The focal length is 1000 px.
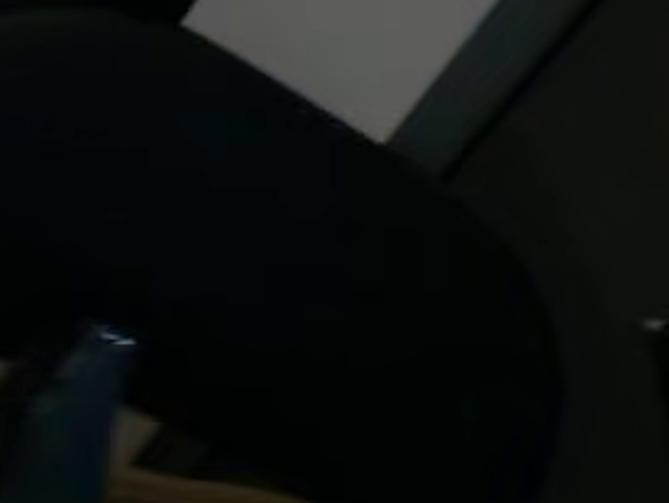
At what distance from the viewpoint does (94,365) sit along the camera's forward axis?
9.3cm

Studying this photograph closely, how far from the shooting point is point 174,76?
1.567ft

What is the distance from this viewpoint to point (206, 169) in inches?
19.03

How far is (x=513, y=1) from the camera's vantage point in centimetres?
56.6

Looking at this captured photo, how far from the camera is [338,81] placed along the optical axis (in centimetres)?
59.3

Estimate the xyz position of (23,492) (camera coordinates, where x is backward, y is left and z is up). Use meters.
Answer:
(-0.077, 0.024, -0.019)

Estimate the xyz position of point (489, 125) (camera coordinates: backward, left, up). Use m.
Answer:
(-0.684, -0.106, 0.086)

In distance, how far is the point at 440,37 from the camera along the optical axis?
1.849 feet

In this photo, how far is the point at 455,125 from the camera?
64.8 centimetres

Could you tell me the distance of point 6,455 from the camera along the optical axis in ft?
0.258

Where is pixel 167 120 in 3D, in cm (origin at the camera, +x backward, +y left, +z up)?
(-47.3, 8.0, 6.2)

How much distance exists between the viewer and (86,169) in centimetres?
45.7
